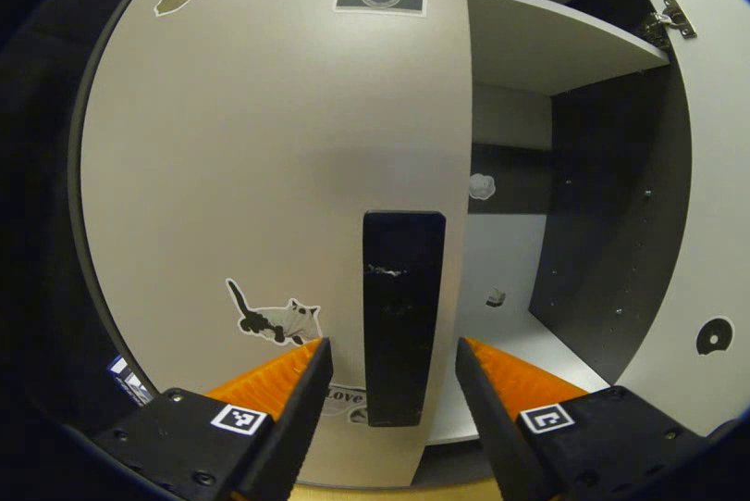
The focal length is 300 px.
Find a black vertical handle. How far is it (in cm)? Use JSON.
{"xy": [400, 233], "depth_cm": 10.6}
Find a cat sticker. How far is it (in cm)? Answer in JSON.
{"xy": [286, 323], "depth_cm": 14.6}
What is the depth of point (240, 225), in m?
0.13
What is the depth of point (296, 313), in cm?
14.5
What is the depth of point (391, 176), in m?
0.13
